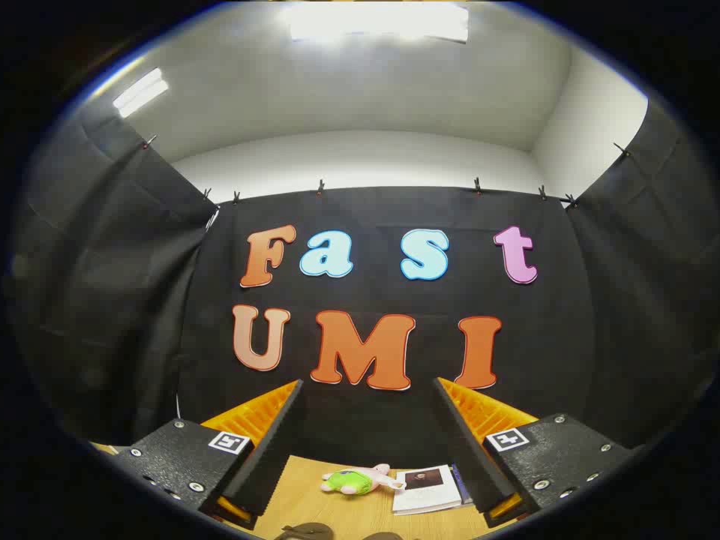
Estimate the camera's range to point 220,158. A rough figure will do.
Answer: ~2.41 m.
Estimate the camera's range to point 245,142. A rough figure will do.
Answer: ~2.43 m.
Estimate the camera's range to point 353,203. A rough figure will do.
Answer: ~1.20 m.
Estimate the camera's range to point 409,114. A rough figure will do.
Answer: ~2.00 m.
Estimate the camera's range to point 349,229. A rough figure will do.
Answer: ~1.11 m.
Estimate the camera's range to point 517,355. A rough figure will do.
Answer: ~0.70 m.
